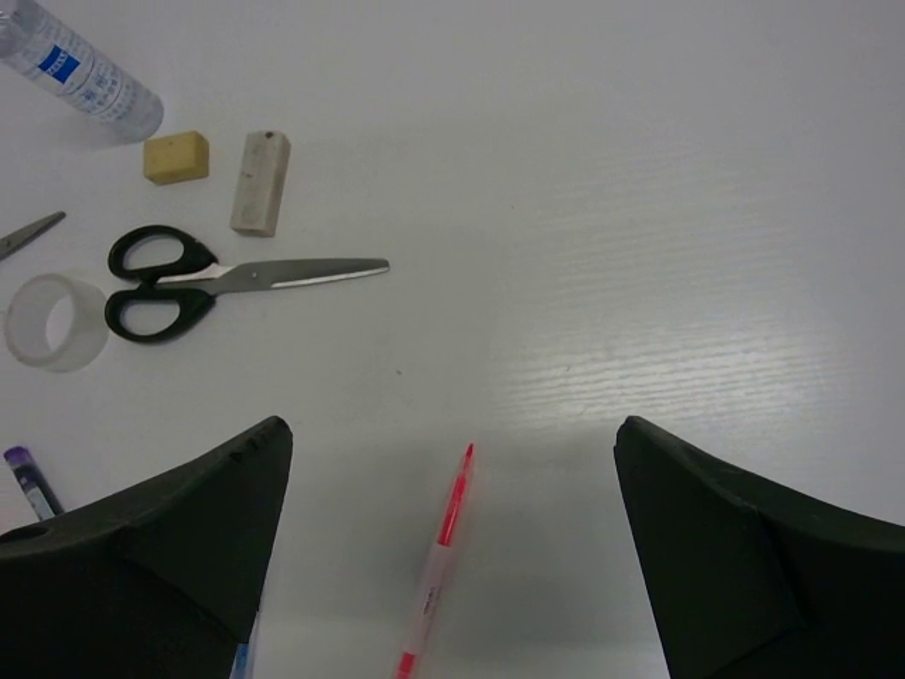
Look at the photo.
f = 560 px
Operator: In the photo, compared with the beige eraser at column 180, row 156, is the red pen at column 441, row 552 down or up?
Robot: Down
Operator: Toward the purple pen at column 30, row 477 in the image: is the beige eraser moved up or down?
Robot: Down
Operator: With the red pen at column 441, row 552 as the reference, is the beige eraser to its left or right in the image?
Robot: Left
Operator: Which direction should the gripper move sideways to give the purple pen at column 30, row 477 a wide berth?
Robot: Right
